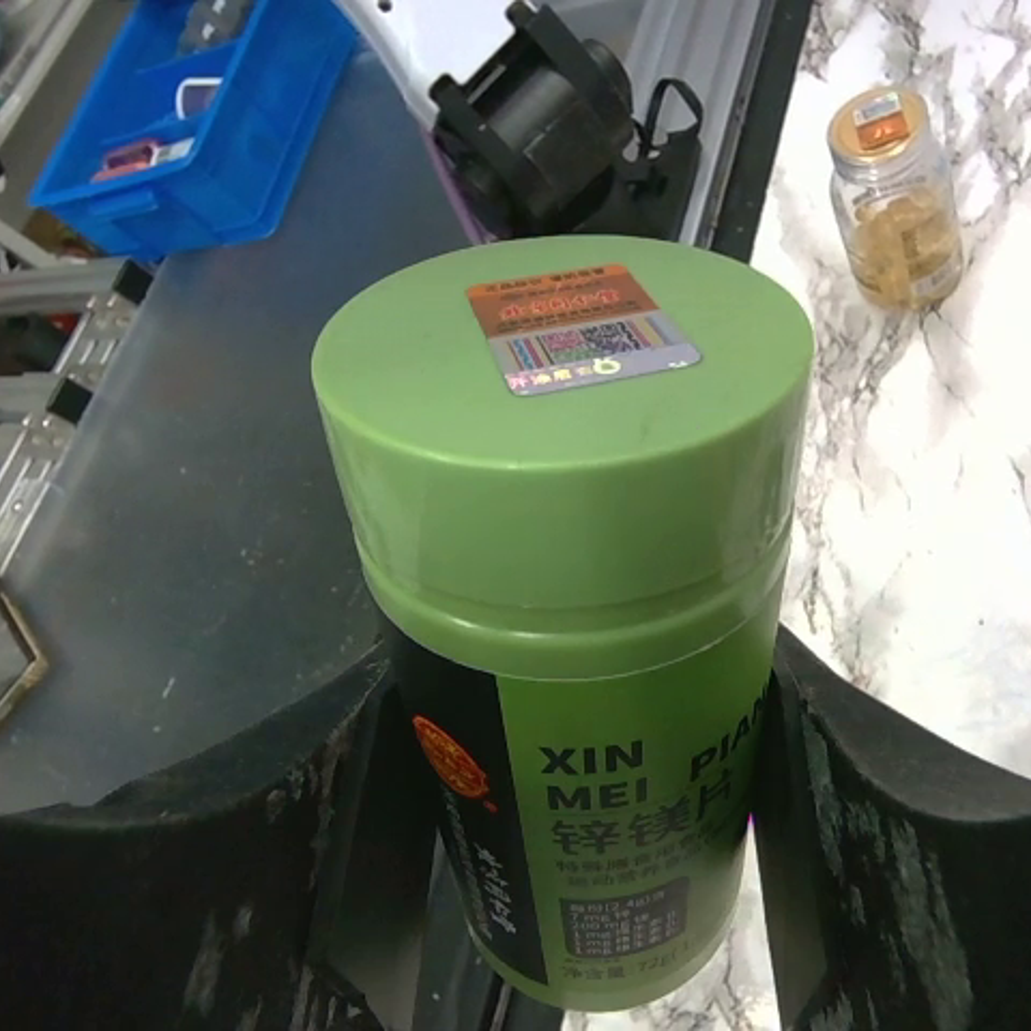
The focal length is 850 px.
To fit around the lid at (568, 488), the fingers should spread 0.042 metres.
